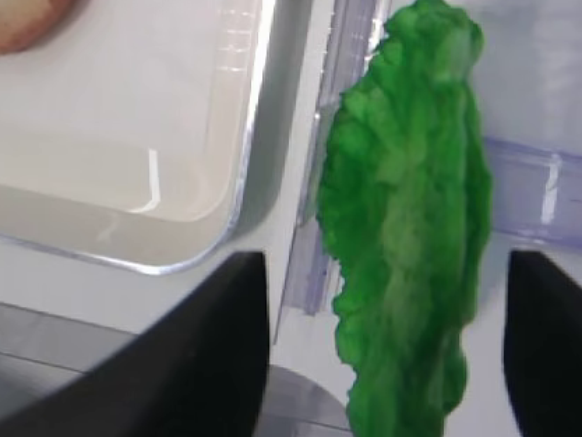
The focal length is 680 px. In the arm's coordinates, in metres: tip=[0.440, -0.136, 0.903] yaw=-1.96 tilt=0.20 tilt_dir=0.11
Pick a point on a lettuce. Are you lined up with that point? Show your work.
Lettuce: at (411, 263)
Spot straight below the gripper: (398, 241)
Gap right in the image ≈ 0.003 m
Gap up in the image ≈ -0.003 m
Image right, in the arm's axes = (cos(yaw), sin(yaw)) = (cos(-1.96), sin(-1.96)) = (-0.379, -0.925)
Image up, in the arm's axes = (-sin(yaw), cos(yaw)) = (0.925, -0.379)
Move = gap right * image right + gap up * image up = 0.003 * (-0.379, -0.925) + (-0.003) * (0.925, -0.379) = (-0.004, -0.002) m
Target = tip + move = (0.440, -0.136) + (-0.004, -0.002) = (0.436, -0.138) m
Length of the move = sqrt((-0.004)^2 + (-0.002)^2) = 0.004 m
Lined up (within 0.02 m)? 0.004 < 0.02, so yes
